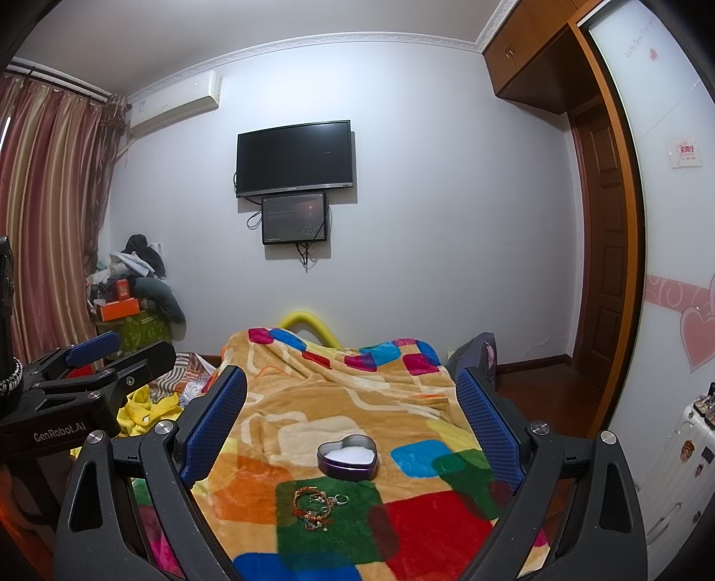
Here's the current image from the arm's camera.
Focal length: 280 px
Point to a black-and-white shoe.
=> I can't find the black-and-white shoe in this picture.
What distance is there between the open purple heart-shaped tin located at (347,455) and pixel (238,275)? Roughly is fine.
=> Roughly 153 cm.
